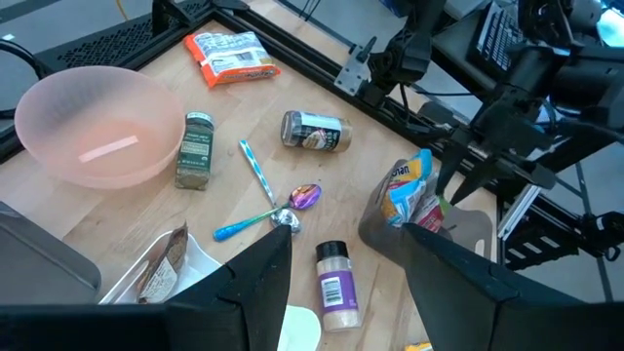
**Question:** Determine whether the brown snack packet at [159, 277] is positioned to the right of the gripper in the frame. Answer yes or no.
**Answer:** no

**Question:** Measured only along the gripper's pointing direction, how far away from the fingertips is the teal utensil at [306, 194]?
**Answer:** around 13.8in

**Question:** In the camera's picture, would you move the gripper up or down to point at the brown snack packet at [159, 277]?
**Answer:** down

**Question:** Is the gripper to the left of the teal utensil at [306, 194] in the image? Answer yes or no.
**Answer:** no

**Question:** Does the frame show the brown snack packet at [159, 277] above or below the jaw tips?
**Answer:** below

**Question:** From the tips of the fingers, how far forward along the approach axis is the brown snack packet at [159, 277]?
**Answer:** around 5.6in

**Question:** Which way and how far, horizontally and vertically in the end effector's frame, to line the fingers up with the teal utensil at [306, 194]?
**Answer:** 0.9in to the left / 5.2in down

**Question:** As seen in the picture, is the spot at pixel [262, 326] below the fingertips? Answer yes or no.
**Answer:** yes

